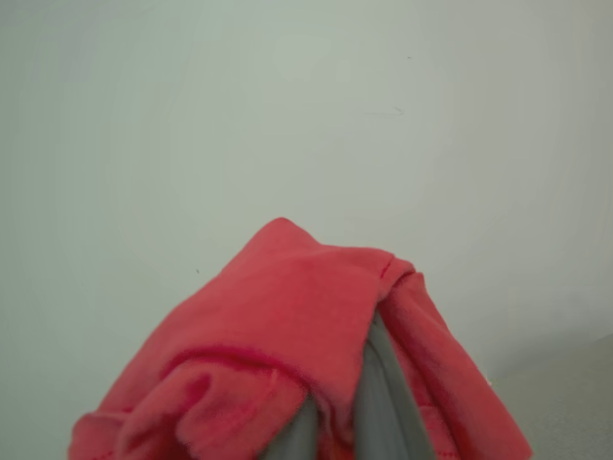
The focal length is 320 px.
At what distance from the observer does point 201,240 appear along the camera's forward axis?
564 millimetres

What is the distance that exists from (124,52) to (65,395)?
57.1cm

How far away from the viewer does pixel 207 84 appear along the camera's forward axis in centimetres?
54.5

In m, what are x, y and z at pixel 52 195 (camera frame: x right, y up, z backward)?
(-0.393, 0.053, -0.525)

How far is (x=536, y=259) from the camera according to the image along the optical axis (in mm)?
672

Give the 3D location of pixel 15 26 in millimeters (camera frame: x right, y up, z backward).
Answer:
(-424, 297, -498)

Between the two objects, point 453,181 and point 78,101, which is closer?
point 78,101

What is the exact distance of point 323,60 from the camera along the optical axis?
56.8cm

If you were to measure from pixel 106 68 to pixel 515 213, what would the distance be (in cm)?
80.6

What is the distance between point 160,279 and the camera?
0.56 m

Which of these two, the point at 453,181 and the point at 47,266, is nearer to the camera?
the point at 47,266

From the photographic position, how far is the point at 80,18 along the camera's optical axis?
51.1 centimetres

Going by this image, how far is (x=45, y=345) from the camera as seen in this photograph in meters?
0.54

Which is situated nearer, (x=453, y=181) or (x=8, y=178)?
(x=8, y=178)

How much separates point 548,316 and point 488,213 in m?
0.33

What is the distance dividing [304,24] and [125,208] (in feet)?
1.41

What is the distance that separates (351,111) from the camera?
583mm

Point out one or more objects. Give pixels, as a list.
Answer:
- red fabric (292,319)
